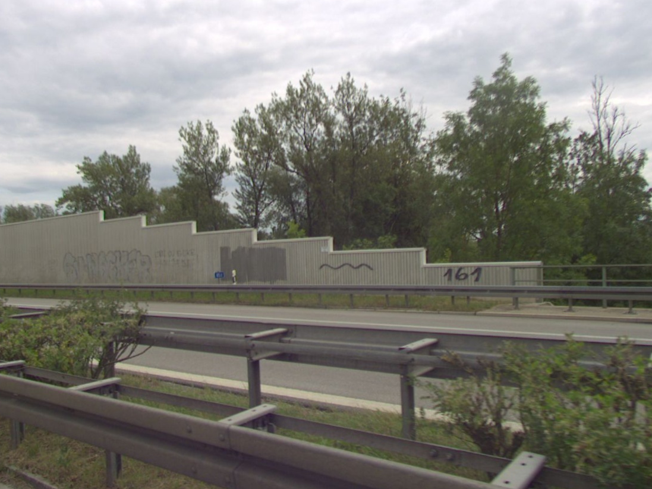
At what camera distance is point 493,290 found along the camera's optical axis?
1678 centimetres

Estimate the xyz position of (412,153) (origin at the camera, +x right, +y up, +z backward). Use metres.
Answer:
(8.57, 8.99, -62.12)

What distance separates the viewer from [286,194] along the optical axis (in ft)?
179

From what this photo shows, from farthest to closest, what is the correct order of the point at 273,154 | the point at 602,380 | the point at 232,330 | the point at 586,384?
the point at 273,154, the point at 232,330, the point at 586,384, the point at 602,380

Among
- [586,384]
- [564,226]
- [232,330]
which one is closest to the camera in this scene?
[586,384]

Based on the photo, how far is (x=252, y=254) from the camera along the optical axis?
24.6m

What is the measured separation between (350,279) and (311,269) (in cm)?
177

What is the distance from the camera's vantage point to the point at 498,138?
93.3 ft

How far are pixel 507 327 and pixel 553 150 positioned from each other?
1445 centimetres

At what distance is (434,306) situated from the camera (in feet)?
58.8

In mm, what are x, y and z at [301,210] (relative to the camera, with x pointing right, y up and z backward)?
(-2355, 3076, -55124)

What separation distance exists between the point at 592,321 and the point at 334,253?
32.2 ft

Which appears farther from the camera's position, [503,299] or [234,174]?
[234,174]

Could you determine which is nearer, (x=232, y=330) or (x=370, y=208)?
(x=232, y=330)

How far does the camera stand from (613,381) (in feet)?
9.57

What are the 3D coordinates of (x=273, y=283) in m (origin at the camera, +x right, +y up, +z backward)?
(-2.14, -1.53, -23.94)

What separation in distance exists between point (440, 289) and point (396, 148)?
148ft

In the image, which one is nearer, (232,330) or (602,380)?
(602,380)

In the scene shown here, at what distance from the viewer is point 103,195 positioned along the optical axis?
7284 centimetres

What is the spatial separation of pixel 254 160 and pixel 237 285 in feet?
121

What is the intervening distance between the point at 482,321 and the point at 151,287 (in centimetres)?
1557

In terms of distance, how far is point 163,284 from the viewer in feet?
91.1

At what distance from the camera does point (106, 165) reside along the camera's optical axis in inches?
2913
